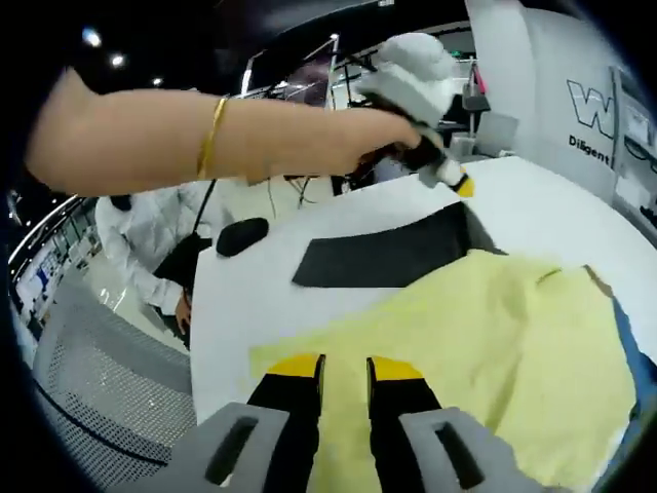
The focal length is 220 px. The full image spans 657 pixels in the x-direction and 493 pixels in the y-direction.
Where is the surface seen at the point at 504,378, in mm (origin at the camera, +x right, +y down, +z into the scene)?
(134, 99, 119)

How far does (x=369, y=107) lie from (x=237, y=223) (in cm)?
29.2

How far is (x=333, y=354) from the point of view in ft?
0.561

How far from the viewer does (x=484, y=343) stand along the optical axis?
0.491 ft

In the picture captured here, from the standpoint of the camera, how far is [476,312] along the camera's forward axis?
17.7 cm

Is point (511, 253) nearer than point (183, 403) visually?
No

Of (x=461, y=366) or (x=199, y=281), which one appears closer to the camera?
(x=461, y=366)

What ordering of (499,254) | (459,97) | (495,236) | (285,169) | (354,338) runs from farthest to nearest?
1. (459,97)
2. (495,236)
3. (499,254)
4. (354,338)
5. (285,169)

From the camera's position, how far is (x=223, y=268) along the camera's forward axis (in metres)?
0.299

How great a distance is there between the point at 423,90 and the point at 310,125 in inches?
3.72

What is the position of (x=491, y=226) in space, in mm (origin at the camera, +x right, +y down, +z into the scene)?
(238, -50, 281)

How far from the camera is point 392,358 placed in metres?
0.161

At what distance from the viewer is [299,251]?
0.985ft

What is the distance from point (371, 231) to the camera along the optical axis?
310 millimetres

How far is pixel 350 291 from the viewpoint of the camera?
228mm

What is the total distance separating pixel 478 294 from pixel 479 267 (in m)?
0.037

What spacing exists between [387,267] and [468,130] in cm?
248.9

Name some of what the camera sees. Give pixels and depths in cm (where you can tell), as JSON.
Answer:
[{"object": "grey mesh chair", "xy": [92, 370]}, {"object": "template", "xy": [390, 255], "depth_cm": 26.1}, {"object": "garment", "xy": [493, 349], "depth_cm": 14.2}]
